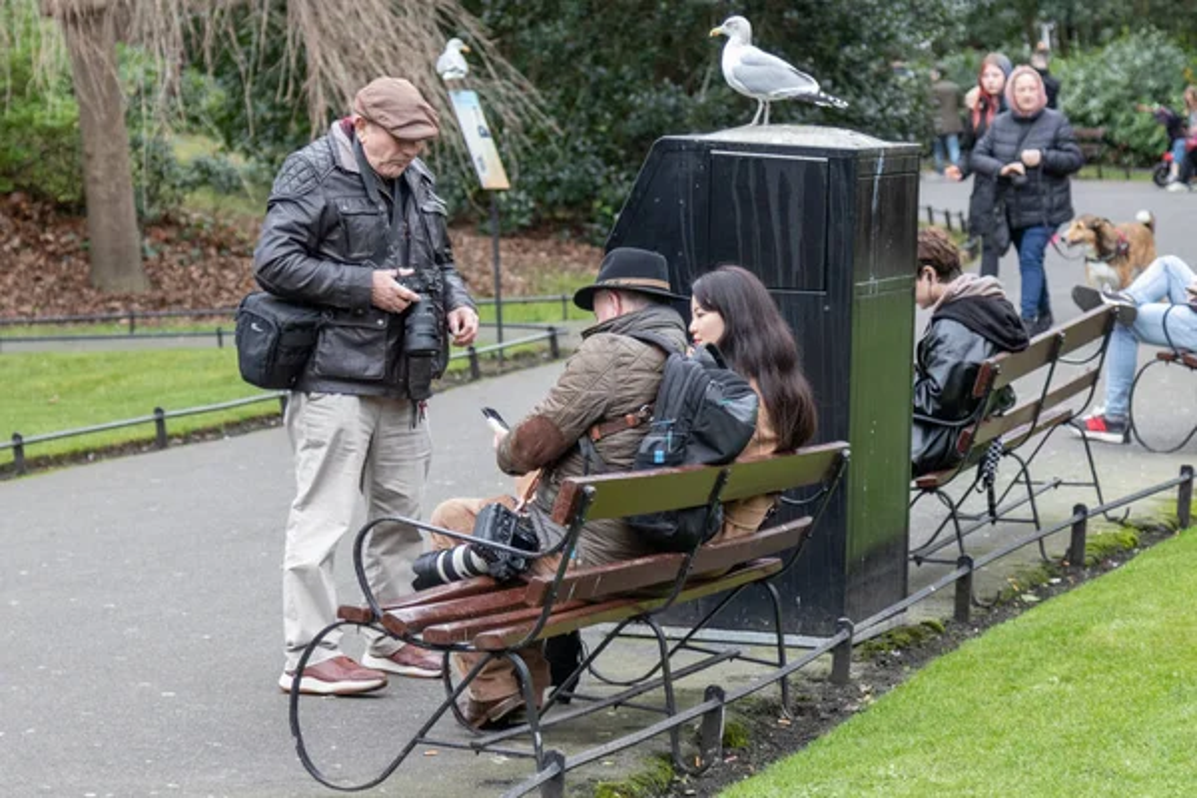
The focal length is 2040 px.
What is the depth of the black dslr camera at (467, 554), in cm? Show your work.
Edge pixels: (417, 558), (539, 546)
Physical size ≈ 35.9 cm
Size in the image = √((539 - 417)² + (558 - 546)²) = 123 px
Distance from the camera = focal length × physical size / size in the image = 2040 × 35.9 / 123 = 595.4 cm
